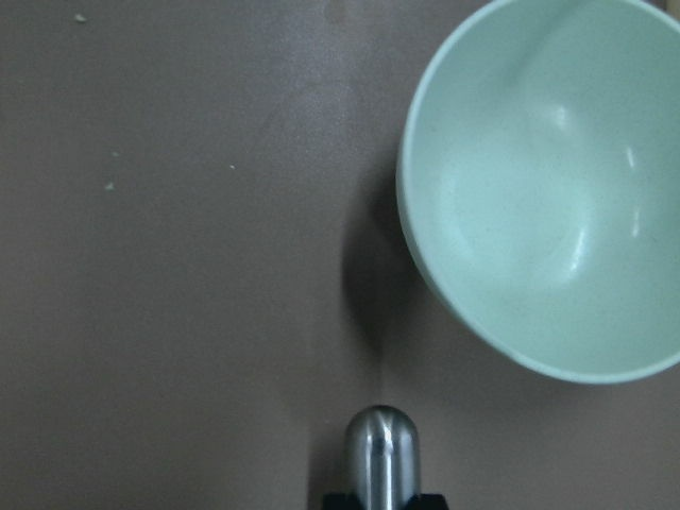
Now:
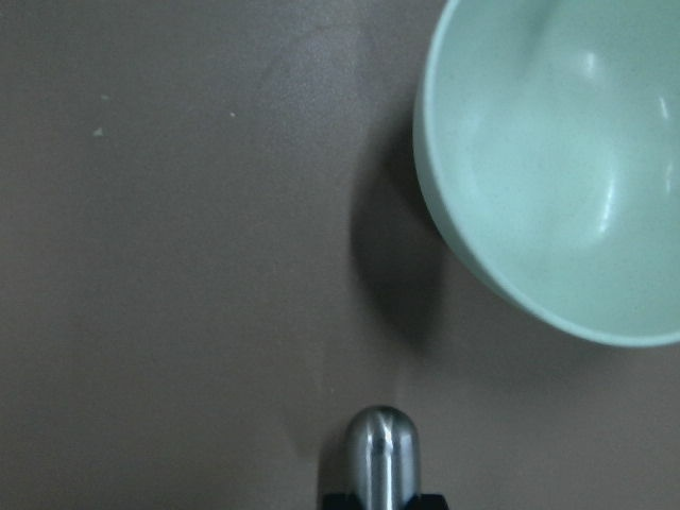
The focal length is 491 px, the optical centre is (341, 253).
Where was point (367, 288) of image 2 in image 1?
[358, 324]
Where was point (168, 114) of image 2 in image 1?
[173, 167]
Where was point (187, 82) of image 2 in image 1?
[190, 138]
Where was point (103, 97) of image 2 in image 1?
[114, 153]
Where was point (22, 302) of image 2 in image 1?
[40, 343]
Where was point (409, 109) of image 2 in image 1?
[394, 158]
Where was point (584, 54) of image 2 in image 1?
[558, 104]
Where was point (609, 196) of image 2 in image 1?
[584, 234]
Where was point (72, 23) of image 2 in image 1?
[85, 87]
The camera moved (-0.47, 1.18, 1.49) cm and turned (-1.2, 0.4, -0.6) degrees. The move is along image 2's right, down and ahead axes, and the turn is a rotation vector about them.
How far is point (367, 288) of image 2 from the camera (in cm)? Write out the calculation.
Match in image 1: (358, 324)
Lens distortion: small
With the camera's turn undone = (358, 324) rotated by (1.2, -0.4, 0.6) degrees = (354, 314)
Parallax in y = 314 - 288 = 26 px
Pixels from centre = 314 - 253 = 61 px
Depth = (focal length * move down - pixels from centre * move ahead) / parallax = (491 * 1.18 - 61 * 1.49) / 26 = (579.38 - 90.89) / 26 = 488.49 / 26 = 18.8 cm
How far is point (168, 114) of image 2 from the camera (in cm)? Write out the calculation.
Match in image 1: (173, 167)
Lens distortion: small
With the camera's turn undone = (173, 167) rotated by (1.2, -0.4, 0.6) degrees = (169, 154)
Parallax in y = 154 - 114 = 40 px
Pixels from centre = 154 - 253 = -99 px
Depth = (focal length * move down - pixels from centre * move ahead) / parallax = (491 * 1.18 - (-99) * 1.49) / 40 = (579.38 - (-147.51)) / 40 = 726.89 / 40 = 18.2 cm
